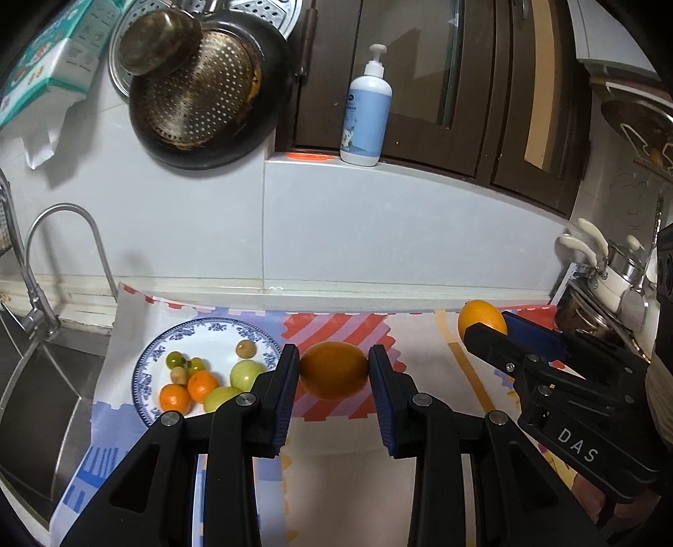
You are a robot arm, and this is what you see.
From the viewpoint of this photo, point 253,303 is 40.8 cm away.
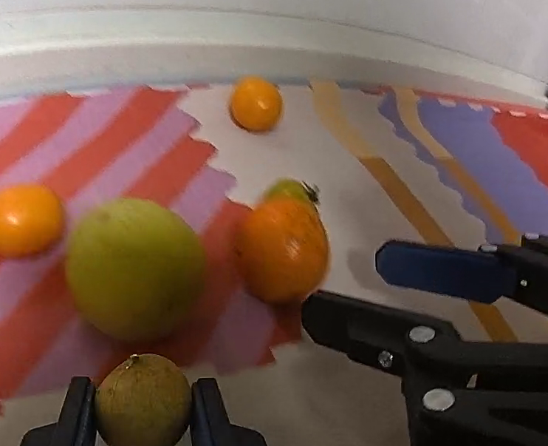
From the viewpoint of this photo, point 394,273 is 18.4 cm away.
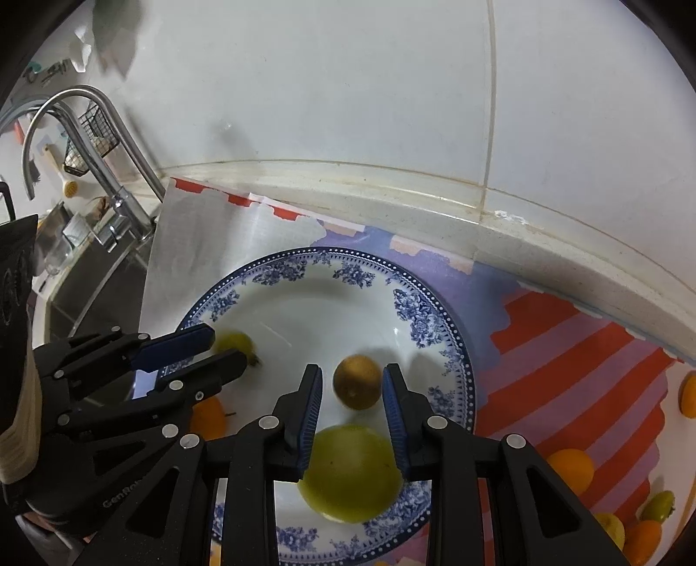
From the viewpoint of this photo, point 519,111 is 8.9 cm away.
